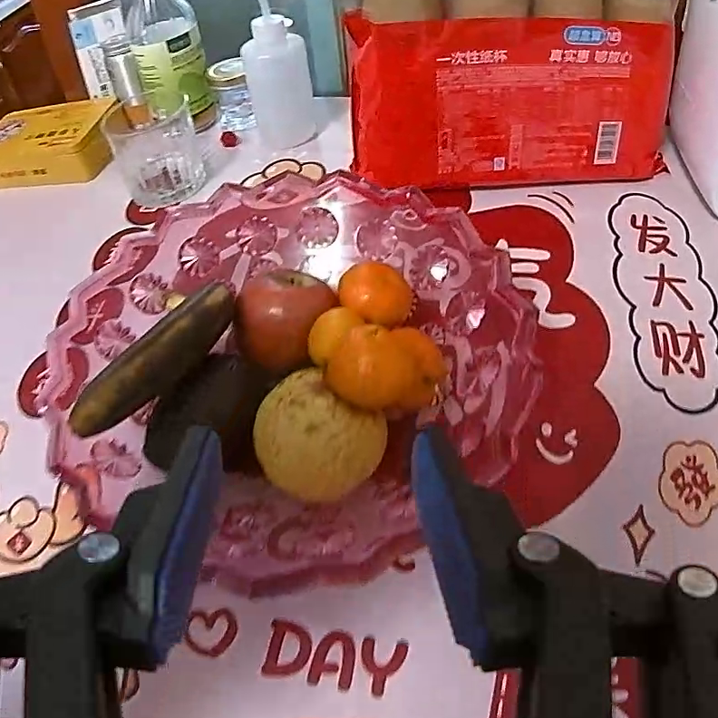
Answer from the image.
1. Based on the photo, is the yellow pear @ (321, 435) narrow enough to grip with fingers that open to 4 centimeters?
no
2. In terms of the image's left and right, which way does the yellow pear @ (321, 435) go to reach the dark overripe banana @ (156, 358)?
left
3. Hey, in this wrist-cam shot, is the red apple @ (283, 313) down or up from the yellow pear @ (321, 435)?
up
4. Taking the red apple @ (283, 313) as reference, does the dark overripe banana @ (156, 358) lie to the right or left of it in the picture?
left
